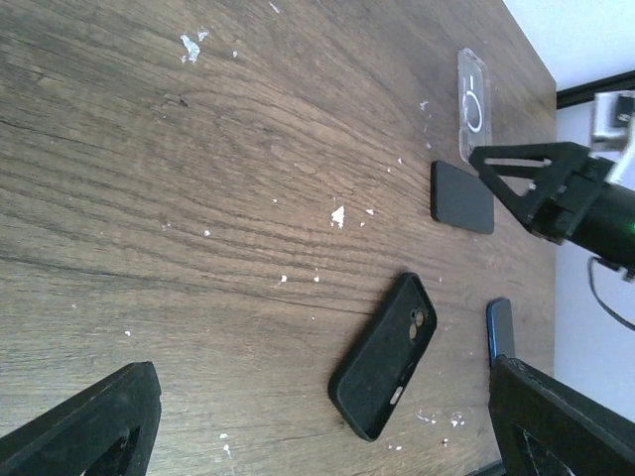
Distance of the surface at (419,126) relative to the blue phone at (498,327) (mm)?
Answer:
297 millimeters.
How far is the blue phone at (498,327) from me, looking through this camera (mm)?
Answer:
528 millimeters.
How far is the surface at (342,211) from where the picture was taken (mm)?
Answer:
333 millimeters.
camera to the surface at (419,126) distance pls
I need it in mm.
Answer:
426 millimeters.
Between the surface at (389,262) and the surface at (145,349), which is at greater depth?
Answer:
The surface at (389,262).
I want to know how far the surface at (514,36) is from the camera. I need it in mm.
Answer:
655 millimeters.
